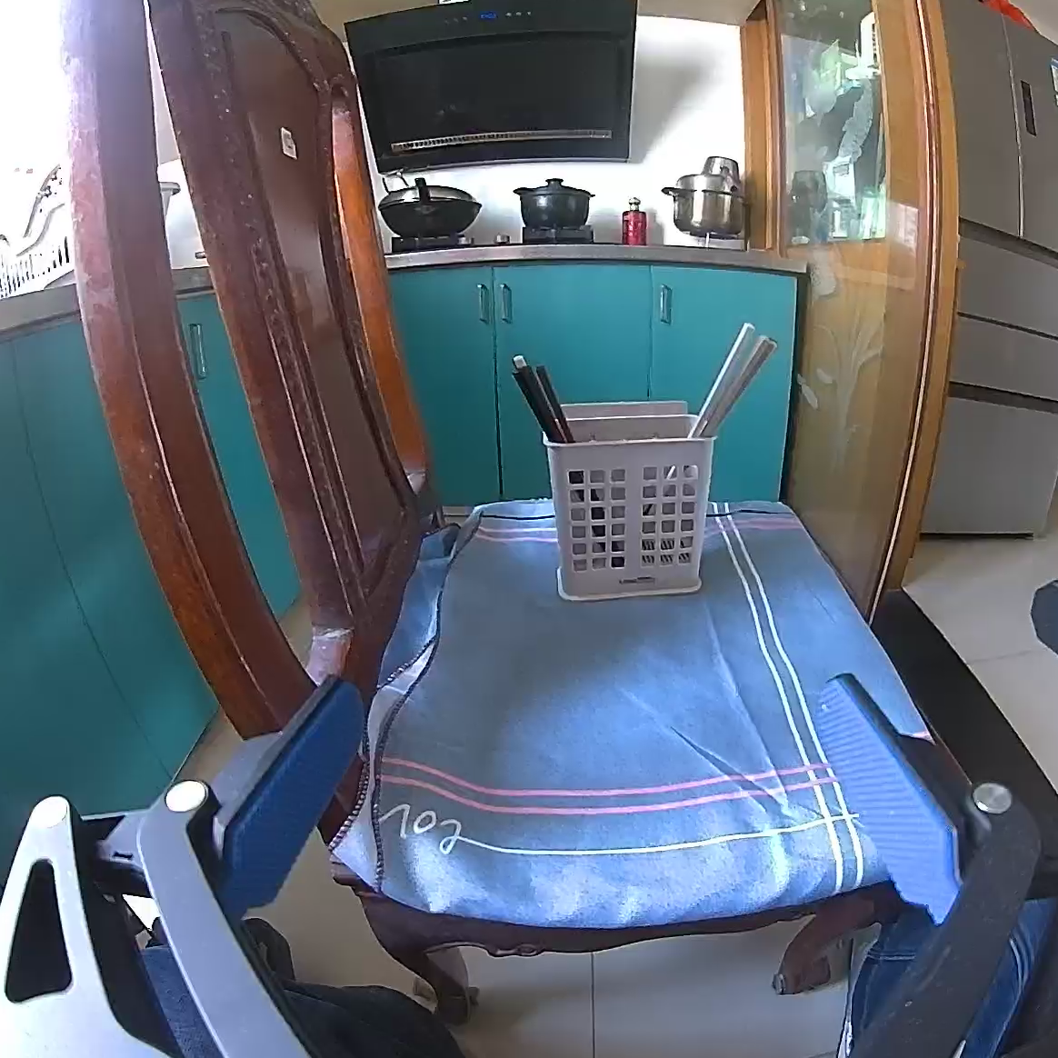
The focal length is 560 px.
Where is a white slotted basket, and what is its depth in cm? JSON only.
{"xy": [628, 490], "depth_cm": 46.6}
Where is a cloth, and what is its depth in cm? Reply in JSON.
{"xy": [618, 761], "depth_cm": 33.3}
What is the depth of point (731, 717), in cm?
36.2
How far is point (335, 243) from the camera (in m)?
0.366
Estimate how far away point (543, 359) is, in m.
1.463
